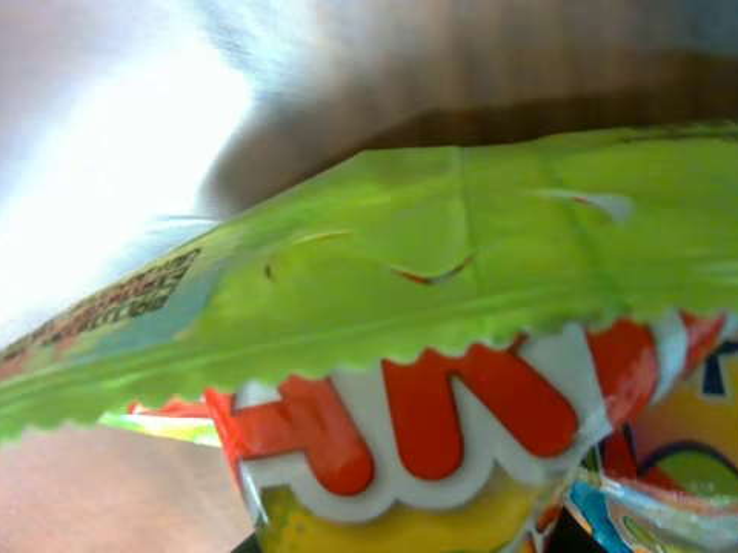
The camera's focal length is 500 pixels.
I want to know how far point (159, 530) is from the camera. That's 0.170 meters.
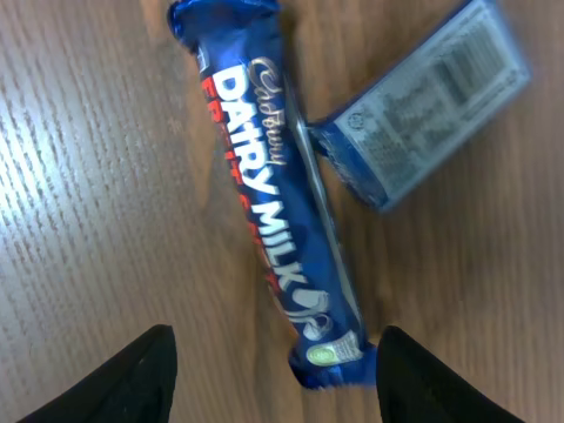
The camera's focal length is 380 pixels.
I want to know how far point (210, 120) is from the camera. That's 0.140 meters.
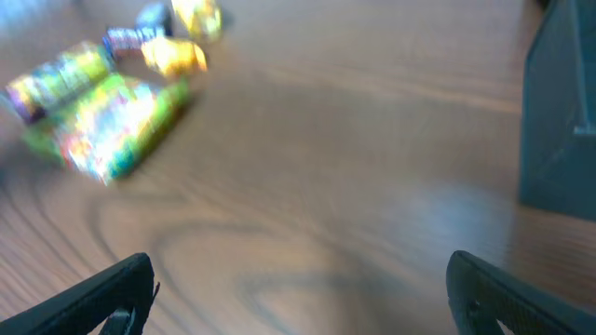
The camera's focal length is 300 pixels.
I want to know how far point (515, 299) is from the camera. That's 0.067 meters.
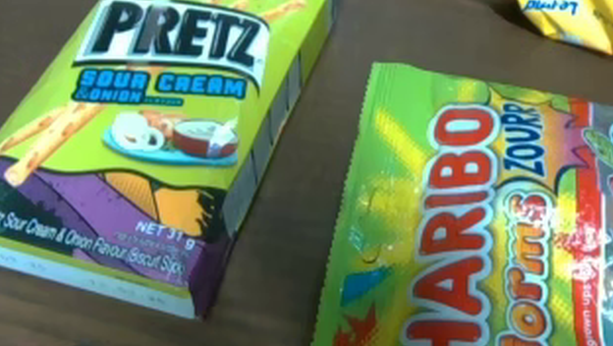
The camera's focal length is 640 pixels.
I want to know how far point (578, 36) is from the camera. That's 0.266 meters.
